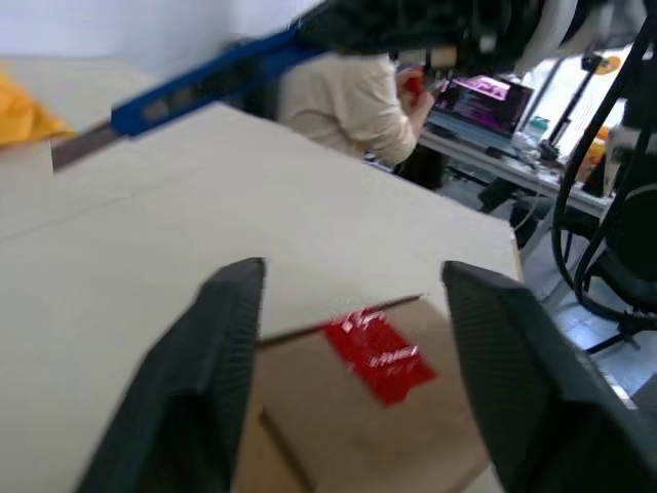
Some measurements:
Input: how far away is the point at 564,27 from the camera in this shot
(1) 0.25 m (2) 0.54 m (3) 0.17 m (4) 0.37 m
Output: 3
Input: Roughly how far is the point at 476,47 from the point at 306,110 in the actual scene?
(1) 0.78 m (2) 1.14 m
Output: 1
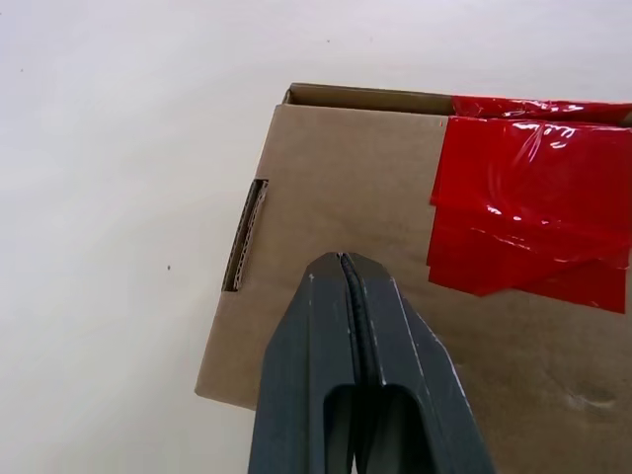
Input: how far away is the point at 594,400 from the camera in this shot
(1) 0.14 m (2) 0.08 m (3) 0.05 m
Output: 2
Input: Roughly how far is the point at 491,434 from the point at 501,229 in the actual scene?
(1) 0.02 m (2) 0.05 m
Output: 2
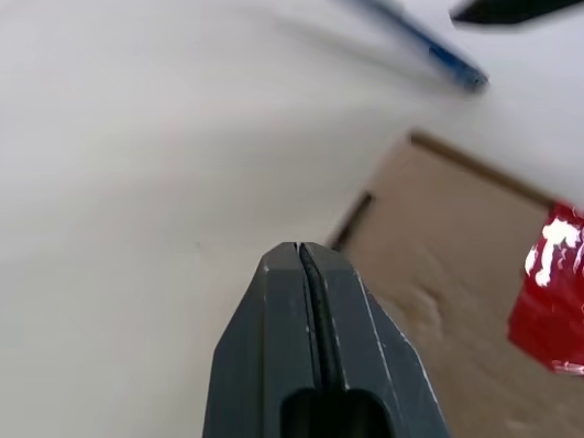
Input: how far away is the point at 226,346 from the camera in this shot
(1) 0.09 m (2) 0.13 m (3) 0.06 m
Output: 3
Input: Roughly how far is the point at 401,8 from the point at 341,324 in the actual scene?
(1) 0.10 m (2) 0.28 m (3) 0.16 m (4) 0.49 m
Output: 2
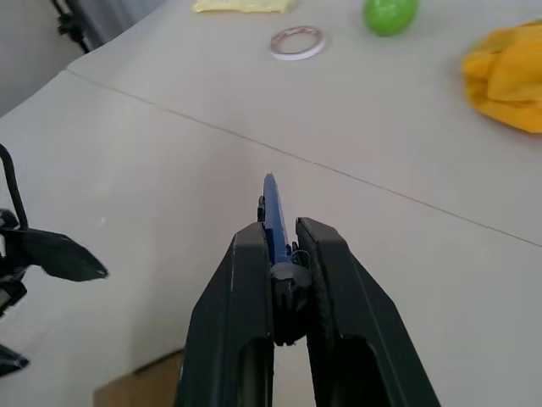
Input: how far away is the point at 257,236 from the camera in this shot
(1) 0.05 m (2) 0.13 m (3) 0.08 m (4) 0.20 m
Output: 3
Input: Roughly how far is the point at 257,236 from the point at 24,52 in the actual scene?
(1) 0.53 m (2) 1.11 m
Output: 2
